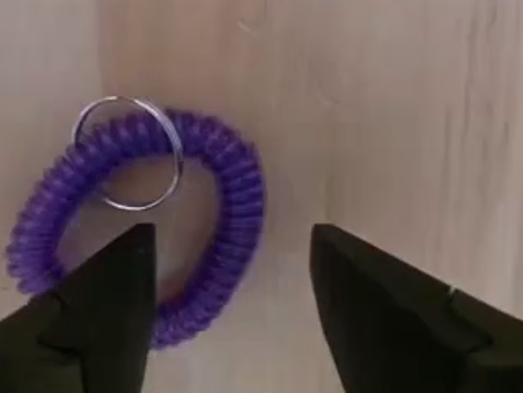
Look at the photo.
In 3D, how far are the fingertips from the purple coil?
3.2cm

